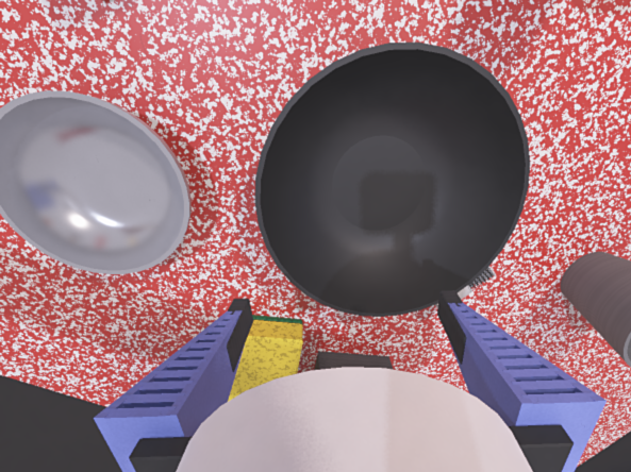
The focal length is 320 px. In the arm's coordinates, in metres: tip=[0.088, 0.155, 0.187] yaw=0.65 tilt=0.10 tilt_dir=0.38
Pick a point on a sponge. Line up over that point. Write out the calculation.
Sponge: pixel (268, 352)
Where the gripper would land: (328, 224)
Error right in the picture ≈ -0.056 m
Error up in the picture ≈ -0.100 m
Picture right, in the arm's axes = (cos(yaw), sin(yaw)) = (cos(0.65), sin(0.65)) = (0.796, 0.605)
Picture up, in the arm's axes = (-sin(yaw), cos(yaw)) = (-0.605, 0.796)
Move = error right * picture right + error up * picture up = -0.056 * (0.796, 0.605) + (-0.100) * (-0.605, 0.796) = (0.016, -0.113) m
Target = tip + move = (0.088, 0.155) + (0.016, -0.113) = (0.104, 0.042) m
Distance to move = sqrt(0.016^2 + (-0.113)^2) = 0.114 m
Lined up before the move (within 0.02 m)? 0.114 >= 0.02, so no
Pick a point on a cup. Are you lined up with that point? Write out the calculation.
Cup: pixel (626, 304)
Where the gripper would land: (328, 224)
Error right in the picture ≈ 0.214 m
Error up in the picture ≈ -0.057 m
Picture right, in the arm's axes = (cos(yaw), sin(yaw)) = (cos(0.65), sin(0.65)) = (0.796, 0.605)
Picture up, in the arm's axes = (-sin(yaw), cos(yaw)) = (-0.605, 0.796)
Move = error right * picture right + error up * picture up = 0.214 * (0.796, 0.605) + (-0.057) * (-0.605, 0.796) = (0.205, 0.084) m
Target = tip + move = (0.088, 0.155) + (0.205, 0.084) = (0.293, 0.239) m
Distance to move = sqrt(0.205^2 + 0.084^2) = 0.222 m
Lined up (within 0.02 m)? 0.222 >= 0.02, so no
